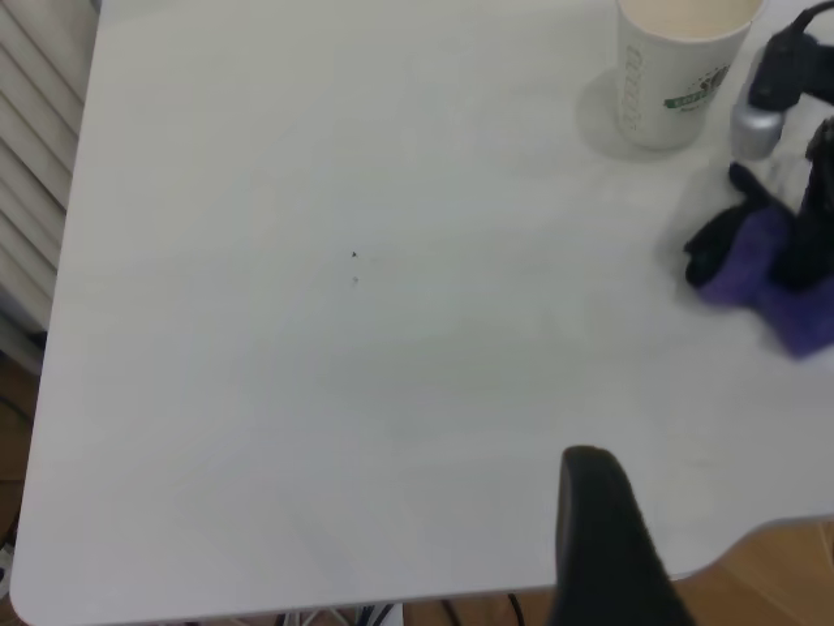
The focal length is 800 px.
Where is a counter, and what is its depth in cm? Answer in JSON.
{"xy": [327, 391], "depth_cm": 50.9}
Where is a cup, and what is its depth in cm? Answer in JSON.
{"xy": [678, 65], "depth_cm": 47.5}
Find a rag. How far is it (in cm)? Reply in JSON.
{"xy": [768, 274], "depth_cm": 47.5}
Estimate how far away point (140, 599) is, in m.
0.460
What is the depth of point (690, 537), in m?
0.449
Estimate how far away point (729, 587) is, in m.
1.222
